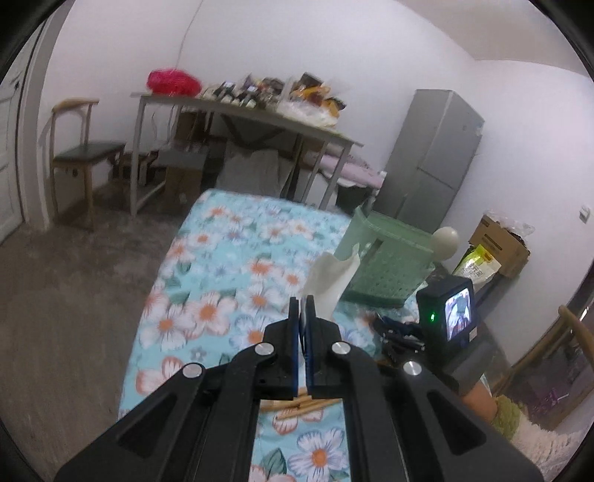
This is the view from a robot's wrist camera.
For the green perforated utensil holder at (386, 256) and the grey table at (260, 114), which is farther from the camera?
Answer:
The farther one is the grey table.
Distance of the grey fridge at (434, 155) from the lens in centimetres?
Answer:
Approximately 166.6 centimetres.
If you measured from the camera, would the floral tablecloth at (222, 267) or the spot at (376, 81) be closer?
Answer:
The floral tablecloth at (222, 267) is closest.
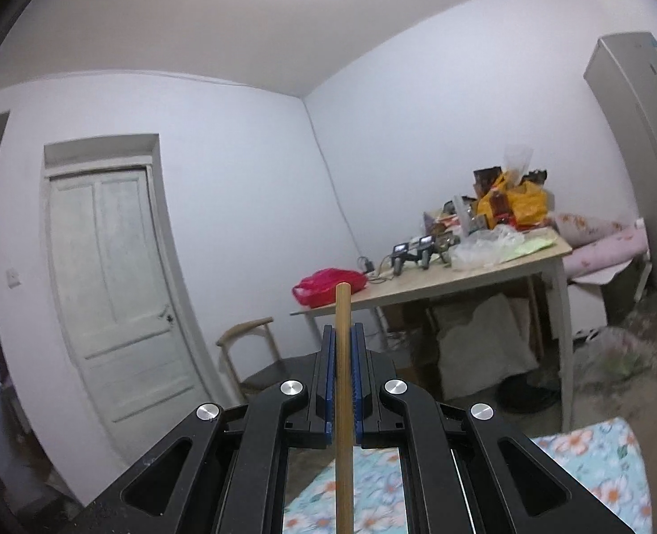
For the chopstick at (343, 375) and the spot at (322, 53), which is farther from the camera?
Answer:
The farther one is the spot at (322, 53).
Distance of the spot at (562, 292) from the lens in centimetres?
Answer:
Approximately 59.7 centimetres.
If you measured from the camera, would the spot at (232, 271) or the spot at (374, 74) be closer?
Answer:
The spot at (232, 271) is closest.
